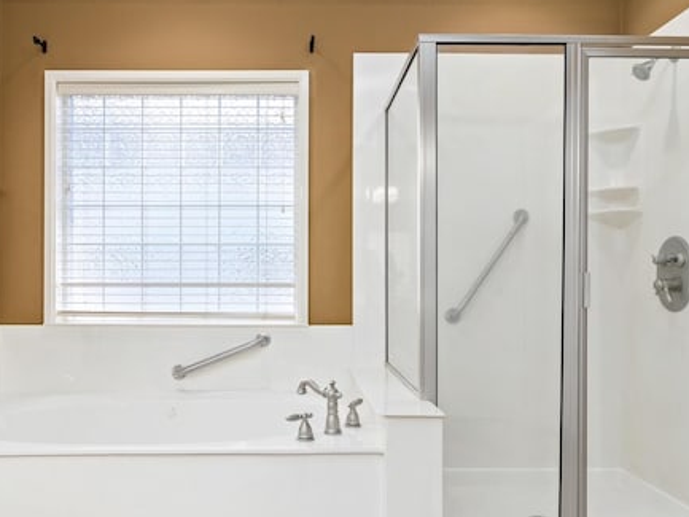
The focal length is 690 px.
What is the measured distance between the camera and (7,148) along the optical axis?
3.25 m

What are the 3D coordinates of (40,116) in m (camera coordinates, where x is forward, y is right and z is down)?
(3.27, -1.46, -0.68)

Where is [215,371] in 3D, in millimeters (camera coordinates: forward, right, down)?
(3271, -617, 541)

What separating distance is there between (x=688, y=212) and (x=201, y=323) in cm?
209

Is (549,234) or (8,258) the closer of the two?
(549,234)

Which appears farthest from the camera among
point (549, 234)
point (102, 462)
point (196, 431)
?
point (196, 431)

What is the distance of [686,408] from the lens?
2.58 meters

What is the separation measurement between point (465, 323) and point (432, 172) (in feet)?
1.85

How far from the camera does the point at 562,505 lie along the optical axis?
2423mm

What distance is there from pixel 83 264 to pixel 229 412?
1035mm

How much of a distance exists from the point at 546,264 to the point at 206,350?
1.62m

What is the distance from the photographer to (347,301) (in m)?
3.32

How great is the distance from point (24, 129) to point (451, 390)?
233 cm

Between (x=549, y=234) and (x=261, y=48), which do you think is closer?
(x=549, y=234)

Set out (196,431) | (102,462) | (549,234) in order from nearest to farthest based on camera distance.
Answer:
(102,462), (549,234), (196,431)

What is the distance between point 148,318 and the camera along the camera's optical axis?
3311mm

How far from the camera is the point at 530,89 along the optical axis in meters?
2.61

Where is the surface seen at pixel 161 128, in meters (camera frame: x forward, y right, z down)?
(3.33, -0.88, -0.63)

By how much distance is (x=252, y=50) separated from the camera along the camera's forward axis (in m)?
3.32

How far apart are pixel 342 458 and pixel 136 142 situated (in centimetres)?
193

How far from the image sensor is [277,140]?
3.37 m

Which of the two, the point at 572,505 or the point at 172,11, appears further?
the point at 172,11

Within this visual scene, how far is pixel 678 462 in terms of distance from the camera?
2.59 meters
